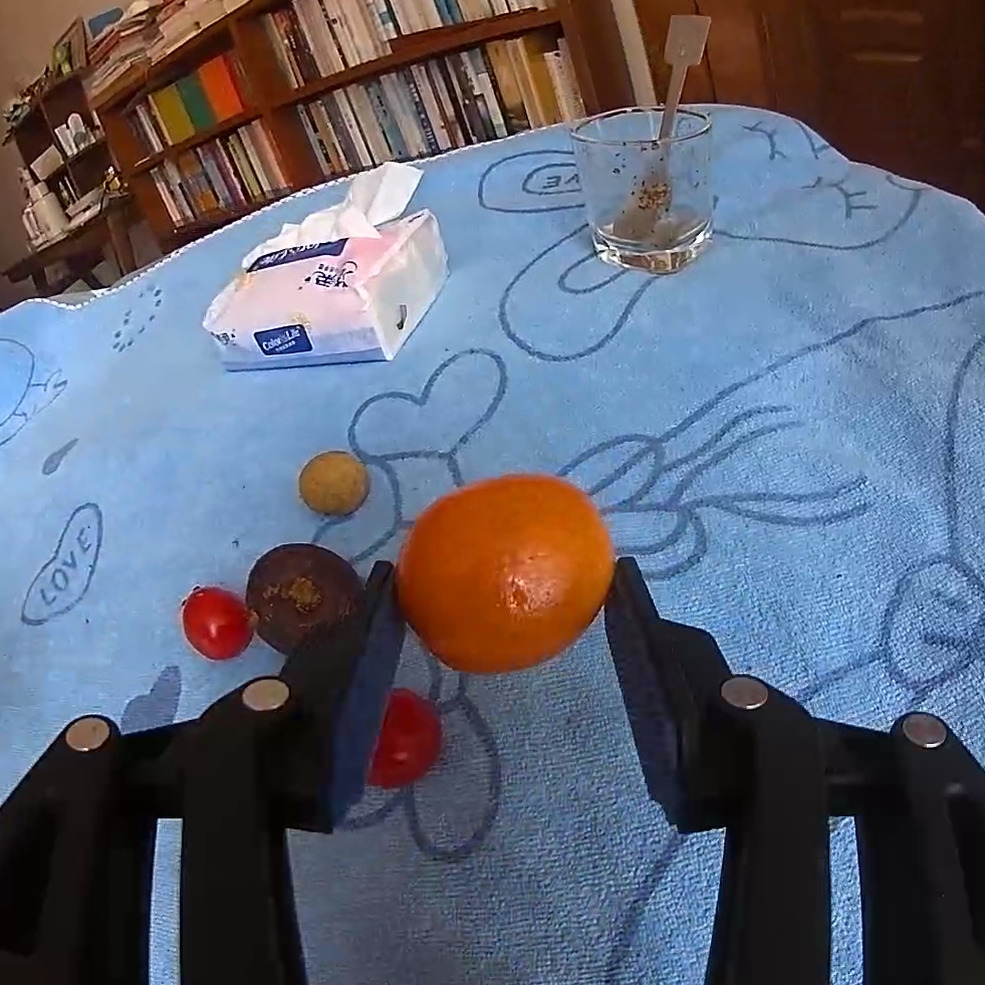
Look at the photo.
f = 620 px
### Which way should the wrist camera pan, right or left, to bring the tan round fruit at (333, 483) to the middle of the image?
left

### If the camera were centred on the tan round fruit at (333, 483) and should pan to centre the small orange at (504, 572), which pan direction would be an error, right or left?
left

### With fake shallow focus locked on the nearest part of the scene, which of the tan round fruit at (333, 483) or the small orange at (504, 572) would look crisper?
the small orange

